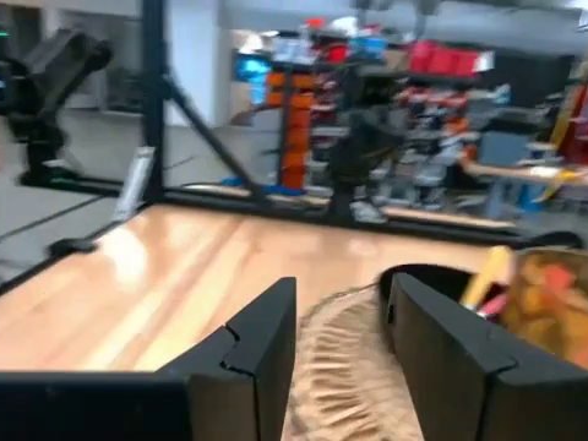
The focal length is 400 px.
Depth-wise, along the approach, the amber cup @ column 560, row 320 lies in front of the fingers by 0.071 m.
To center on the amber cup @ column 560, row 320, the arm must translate right.
